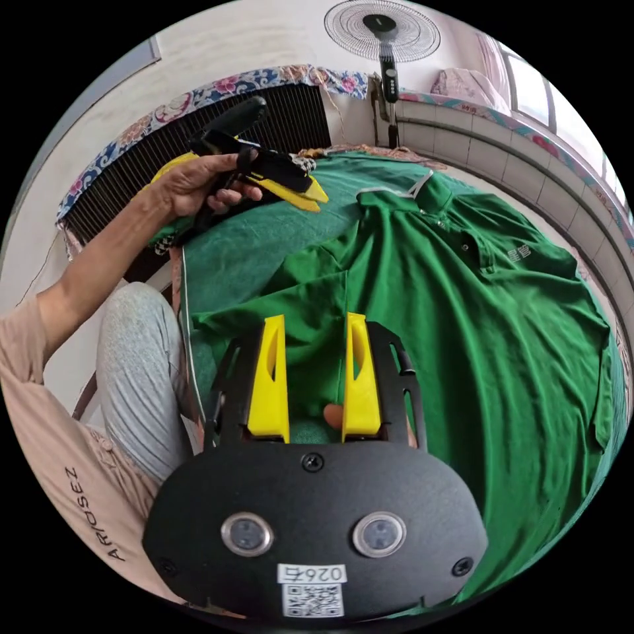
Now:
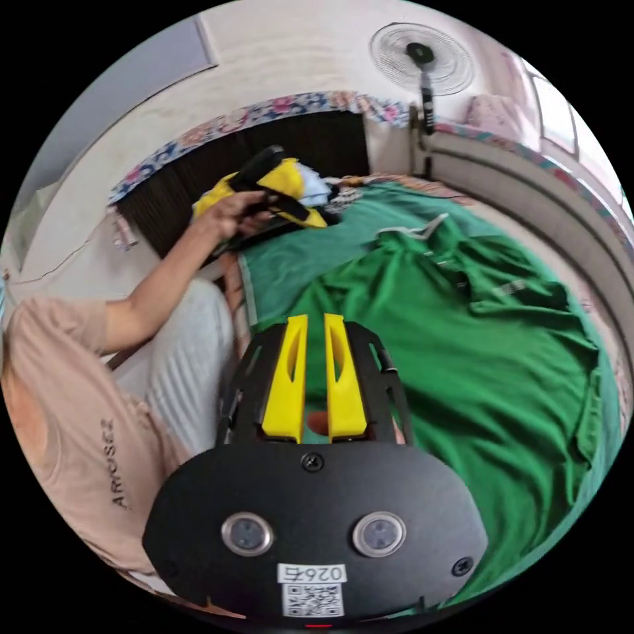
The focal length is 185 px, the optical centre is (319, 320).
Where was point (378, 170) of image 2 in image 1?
[337, 143]
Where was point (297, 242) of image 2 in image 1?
[242, 224]
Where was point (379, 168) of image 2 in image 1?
[338, 141]
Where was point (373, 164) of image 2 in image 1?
[331, 137]
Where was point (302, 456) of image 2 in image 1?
on the gripper
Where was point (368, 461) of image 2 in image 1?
on the gripper
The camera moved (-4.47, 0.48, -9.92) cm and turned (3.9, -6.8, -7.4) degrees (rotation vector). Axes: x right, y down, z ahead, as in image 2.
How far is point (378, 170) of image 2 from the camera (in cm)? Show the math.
In image 1: (337, 143)
Lens distortion: too large to triangulate
Estimated depth: about 109.1 cm
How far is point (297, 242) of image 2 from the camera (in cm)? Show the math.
In image 1: (242, 224)
Lens distortion: too large to triangulate
Estimated depth: about 59.3 cm
